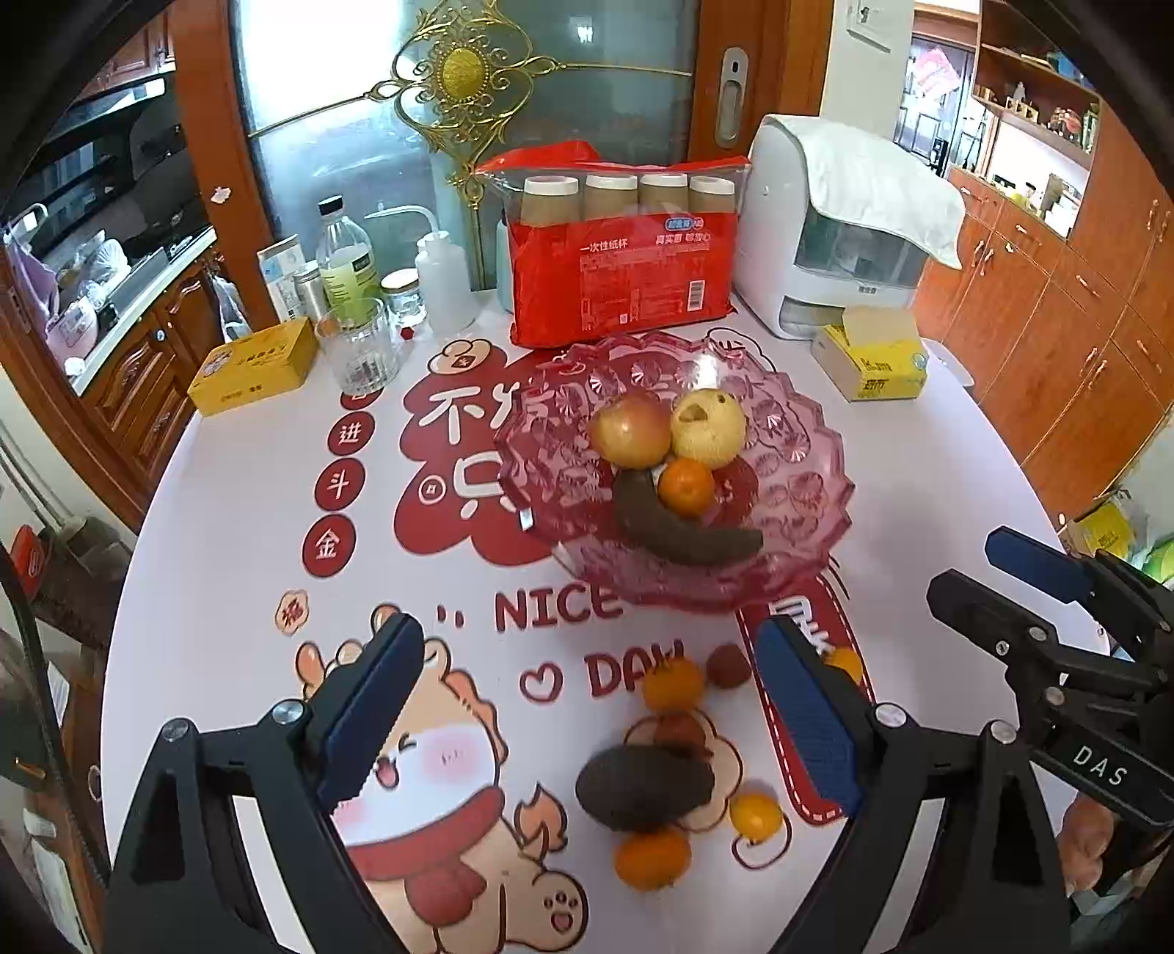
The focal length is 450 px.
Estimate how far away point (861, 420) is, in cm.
44.7
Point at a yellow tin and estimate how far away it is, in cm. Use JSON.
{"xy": [253, 366], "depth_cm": 43.0}
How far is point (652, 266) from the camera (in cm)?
44.9
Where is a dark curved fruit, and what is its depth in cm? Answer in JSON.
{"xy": [682, 529], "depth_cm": 30.9}
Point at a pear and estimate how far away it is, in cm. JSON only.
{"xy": [708, 428], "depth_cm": 34.8}
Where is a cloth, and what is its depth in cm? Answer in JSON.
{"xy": [876, 183], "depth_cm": 33.1}
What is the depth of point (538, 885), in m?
0.204
